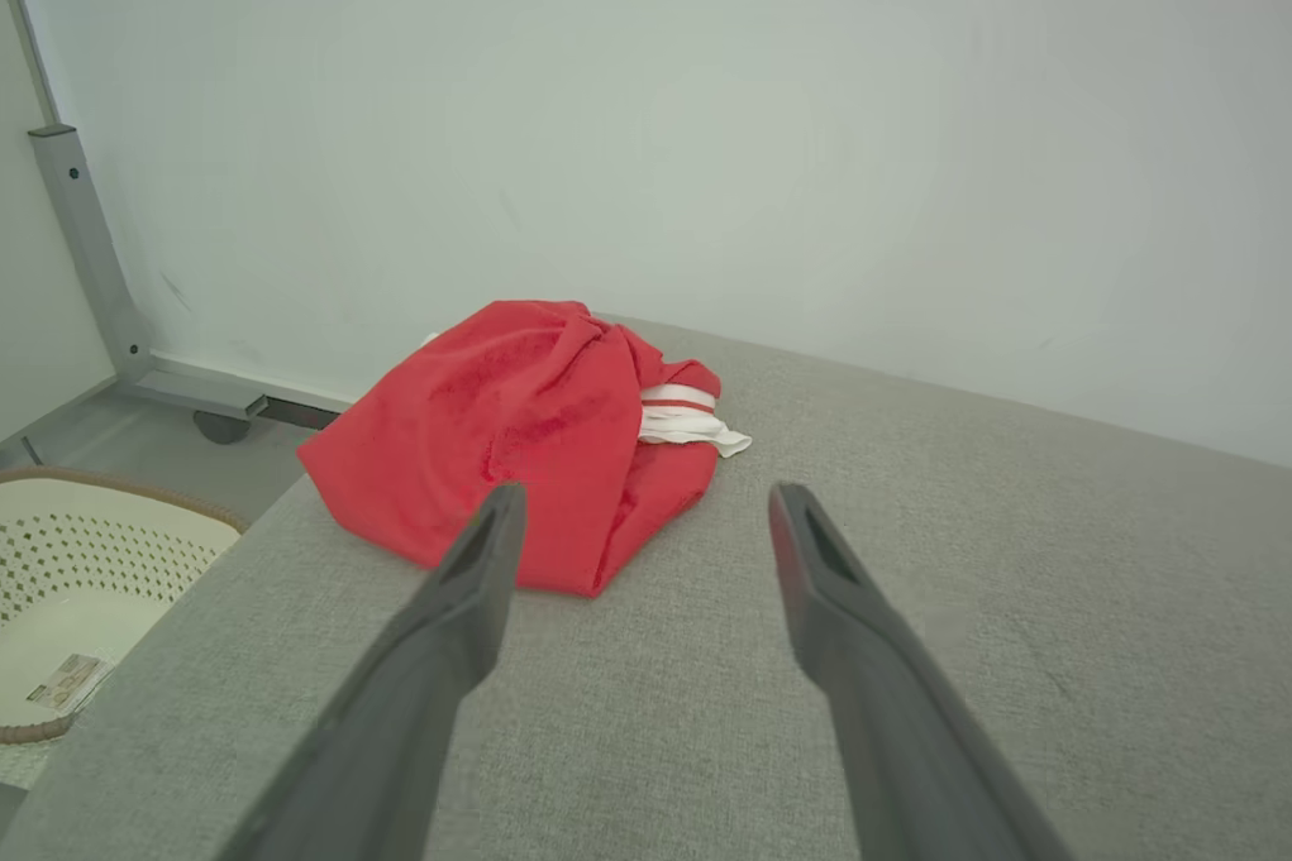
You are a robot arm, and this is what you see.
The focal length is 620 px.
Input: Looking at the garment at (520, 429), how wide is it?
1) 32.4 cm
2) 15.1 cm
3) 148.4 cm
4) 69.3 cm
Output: 2
